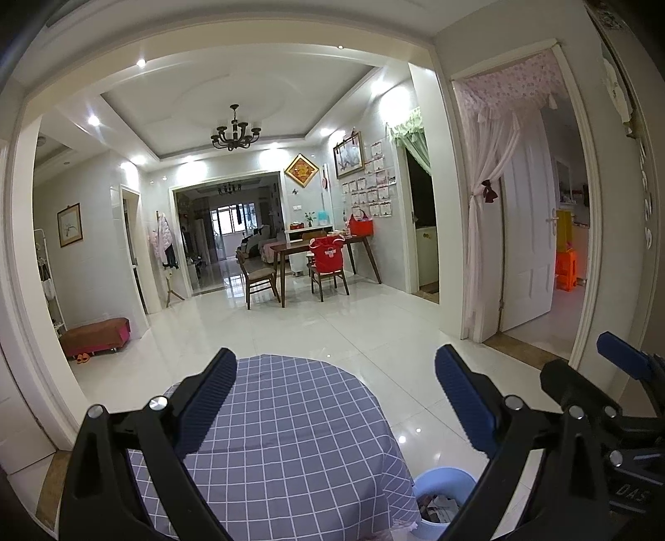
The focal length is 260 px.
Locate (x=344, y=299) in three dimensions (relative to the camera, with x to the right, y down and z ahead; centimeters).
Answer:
(11.5, 26.0, 322.3)

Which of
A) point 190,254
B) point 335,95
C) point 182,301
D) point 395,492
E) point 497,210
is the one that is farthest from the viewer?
point 190,254

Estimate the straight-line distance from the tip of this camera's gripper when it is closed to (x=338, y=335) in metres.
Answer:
2.18

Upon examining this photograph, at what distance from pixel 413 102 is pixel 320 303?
2586 millimetres

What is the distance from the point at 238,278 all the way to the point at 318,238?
8.297ft

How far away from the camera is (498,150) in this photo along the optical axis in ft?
4.10

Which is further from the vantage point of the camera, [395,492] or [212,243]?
[212,243]

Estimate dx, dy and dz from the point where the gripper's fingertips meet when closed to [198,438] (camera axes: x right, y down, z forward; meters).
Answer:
(-0.052, 0.026, -0.058)

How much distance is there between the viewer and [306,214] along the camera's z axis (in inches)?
189.14

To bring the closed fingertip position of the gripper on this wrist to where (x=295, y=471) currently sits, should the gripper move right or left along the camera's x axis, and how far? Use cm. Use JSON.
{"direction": "left", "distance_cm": 6.6}

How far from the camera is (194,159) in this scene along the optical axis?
3.70m

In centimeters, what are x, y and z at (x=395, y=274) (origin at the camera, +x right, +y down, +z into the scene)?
(77.5, -5.1, 328.3)

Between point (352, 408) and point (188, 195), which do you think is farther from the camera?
point (188, 195)

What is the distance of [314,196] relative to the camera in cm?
479.7

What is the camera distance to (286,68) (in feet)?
6.26

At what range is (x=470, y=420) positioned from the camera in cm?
7.5

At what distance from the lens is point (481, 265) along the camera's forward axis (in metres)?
1.60

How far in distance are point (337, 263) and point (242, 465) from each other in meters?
2.90

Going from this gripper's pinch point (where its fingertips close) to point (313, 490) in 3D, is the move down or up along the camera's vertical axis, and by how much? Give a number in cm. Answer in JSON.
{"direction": "down", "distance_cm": 28.8}

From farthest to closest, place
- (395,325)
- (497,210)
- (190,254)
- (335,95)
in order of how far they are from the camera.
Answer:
(190,254) → (335,95) → (395,325) → (497,210)

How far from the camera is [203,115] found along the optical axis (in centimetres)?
246.8

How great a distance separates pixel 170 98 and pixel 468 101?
9.180ft

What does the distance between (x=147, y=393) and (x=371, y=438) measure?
6.624 feet

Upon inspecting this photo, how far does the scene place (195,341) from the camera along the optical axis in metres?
2.39

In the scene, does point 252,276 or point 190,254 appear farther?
point 190,254

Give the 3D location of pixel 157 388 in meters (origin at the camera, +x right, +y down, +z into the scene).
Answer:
(-1.436, 0.890, 1.552)

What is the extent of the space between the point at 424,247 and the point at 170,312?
3898mm
